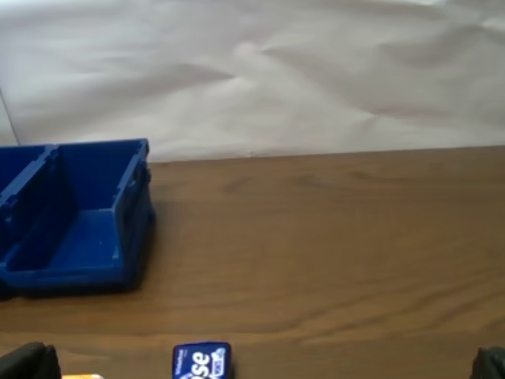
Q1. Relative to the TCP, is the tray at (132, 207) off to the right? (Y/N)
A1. N

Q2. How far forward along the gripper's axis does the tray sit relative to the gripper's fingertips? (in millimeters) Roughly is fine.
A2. 266 millimeters

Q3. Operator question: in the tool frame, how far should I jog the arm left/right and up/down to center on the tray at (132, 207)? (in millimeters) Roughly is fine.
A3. 125 millimeters to the left and 106 millimeters down

